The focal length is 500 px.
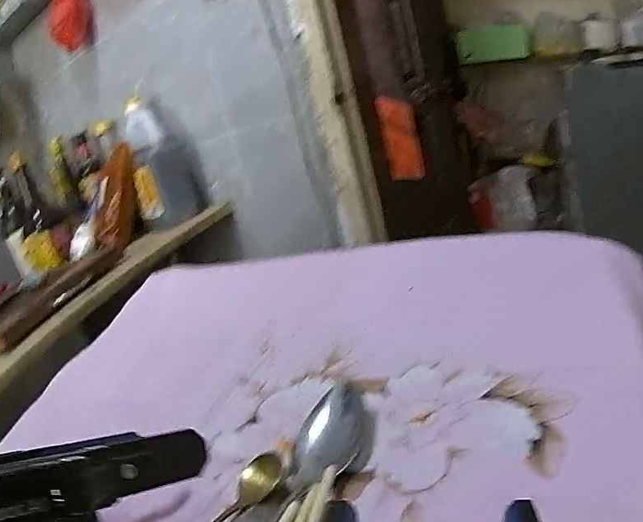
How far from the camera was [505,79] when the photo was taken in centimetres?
178.4

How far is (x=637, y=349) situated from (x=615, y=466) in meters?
0.085

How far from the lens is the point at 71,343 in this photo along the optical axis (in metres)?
0.647

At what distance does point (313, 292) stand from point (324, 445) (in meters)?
0.203

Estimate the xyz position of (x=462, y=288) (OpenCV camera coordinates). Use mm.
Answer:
(97, 18, 341)

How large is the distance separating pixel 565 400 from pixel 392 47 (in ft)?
4.772

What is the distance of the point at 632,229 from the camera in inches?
37.56

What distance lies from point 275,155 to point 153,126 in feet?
0.761

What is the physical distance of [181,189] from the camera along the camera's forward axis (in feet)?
2.903

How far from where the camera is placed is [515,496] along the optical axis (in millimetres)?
169

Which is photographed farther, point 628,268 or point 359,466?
point 628,268

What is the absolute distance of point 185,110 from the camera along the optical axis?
34.83 inches

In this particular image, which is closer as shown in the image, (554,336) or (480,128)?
(554,336)

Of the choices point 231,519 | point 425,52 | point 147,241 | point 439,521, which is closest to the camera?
point 439,521

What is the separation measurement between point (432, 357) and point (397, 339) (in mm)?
34

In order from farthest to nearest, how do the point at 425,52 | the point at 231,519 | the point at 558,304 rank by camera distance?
the point at 425,52 > the point at 558,304 > the point at 231,519

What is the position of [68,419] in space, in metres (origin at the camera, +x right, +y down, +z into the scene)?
(-0.208, 0.110, 0.352)

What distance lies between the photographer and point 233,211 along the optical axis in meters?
0.930

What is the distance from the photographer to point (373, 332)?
325mm

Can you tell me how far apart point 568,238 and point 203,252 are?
0.758 m

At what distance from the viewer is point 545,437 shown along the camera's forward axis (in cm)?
19.2

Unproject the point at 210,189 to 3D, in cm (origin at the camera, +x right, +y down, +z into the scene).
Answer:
(-21.0, -14.1, 93.0)

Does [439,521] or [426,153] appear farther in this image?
[426,153]
